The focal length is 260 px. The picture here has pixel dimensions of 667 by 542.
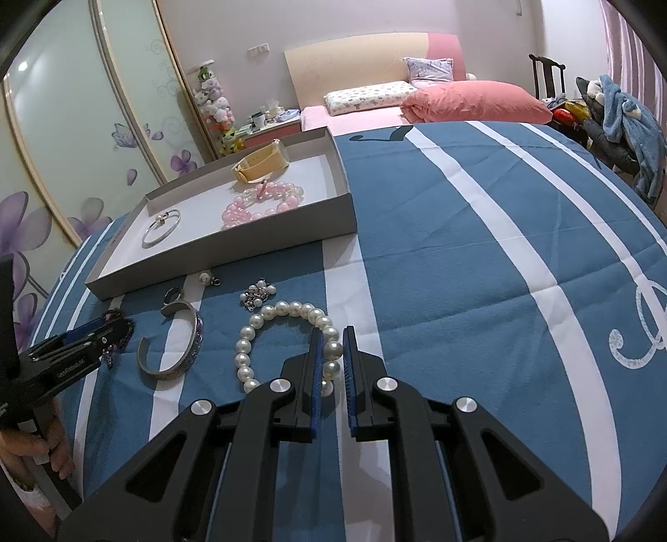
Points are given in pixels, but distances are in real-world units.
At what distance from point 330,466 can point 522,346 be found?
11.7 centimetres

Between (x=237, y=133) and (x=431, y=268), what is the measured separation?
2082mm

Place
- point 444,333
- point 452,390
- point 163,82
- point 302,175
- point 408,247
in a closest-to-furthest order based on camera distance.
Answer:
point 452,390 < point 444,333 < point 408,247 < point 302,175 < point 163,82

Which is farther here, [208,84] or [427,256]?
[208,84]

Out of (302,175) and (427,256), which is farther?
(302,175)

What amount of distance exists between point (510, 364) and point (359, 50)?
7.286 ft

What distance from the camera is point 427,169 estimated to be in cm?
24.7

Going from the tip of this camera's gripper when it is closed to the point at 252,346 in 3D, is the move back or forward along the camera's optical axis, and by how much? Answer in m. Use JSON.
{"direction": "forward", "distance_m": 0.019}

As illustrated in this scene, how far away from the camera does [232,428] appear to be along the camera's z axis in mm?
63

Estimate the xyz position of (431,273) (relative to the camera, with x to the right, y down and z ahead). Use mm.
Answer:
(63, 2, 157)

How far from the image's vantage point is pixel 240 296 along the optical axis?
17.4 cm

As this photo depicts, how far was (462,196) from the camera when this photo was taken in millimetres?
204

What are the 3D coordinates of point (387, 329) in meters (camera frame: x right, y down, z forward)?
(0.030, 0.032, 0.138)

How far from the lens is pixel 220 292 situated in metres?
0.187

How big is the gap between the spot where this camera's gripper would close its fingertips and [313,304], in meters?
0.038

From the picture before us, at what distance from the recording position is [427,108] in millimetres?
879

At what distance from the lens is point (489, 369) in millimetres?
107

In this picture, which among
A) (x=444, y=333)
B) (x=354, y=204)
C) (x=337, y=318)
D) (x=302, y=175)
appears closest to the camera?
(x=444, y=333)

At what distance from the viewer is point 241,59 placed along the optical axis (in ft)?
4.759

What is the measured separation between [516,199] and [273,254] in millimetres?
225

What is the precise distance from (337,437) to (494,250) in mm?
155

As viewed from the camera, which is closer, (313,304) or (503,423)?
(503,423)

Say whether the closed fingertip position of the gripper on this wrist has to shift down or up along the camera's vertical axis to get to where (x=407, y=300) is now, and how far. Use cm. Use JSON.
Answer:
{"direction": "up", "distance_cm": 1.9}

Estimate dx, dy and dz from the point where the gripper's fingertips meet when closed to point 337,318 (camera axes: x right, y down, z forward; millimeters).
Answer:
(1, -8, 21)

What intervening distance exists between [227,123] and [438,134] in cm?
198.0

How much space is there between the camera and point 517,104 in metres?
0.750

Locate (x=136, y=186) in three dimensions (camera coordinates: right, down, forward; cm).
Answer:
(-110.4, -47.3, 108.0)
